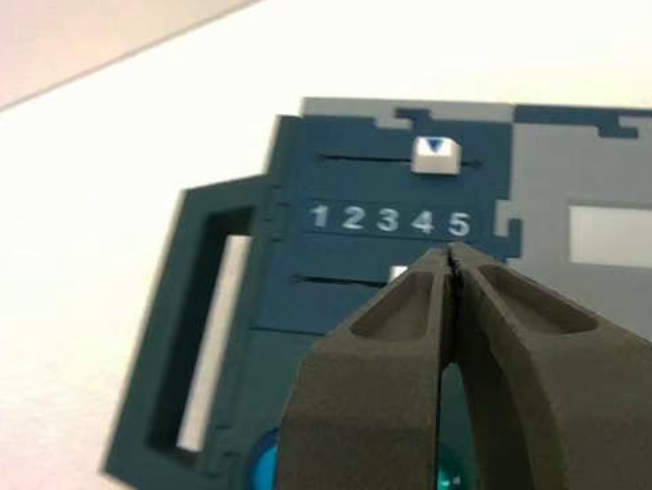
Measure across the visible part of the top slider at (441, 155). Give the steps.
Real size ≈ 2.0 cm
Edges: (412, 155), (460, 155)
Apparent size = 460 - 412 = 48 px
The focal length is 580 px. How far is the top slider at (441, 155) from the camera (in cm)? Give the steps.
Distance from the camera = focal length × real size / apparent size = 580 × 2.0 / 48 = 24.2 cm
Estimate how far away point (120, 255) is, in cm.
34.9
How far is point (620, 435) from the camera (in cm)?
7.0
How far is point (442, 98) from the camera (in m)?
0.370
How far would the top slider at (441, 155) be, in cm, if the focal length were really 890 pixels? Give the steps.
Distance from the camera = focal length × real size / apparent size = 890 × 2.0 / 48 = 37.1 cm
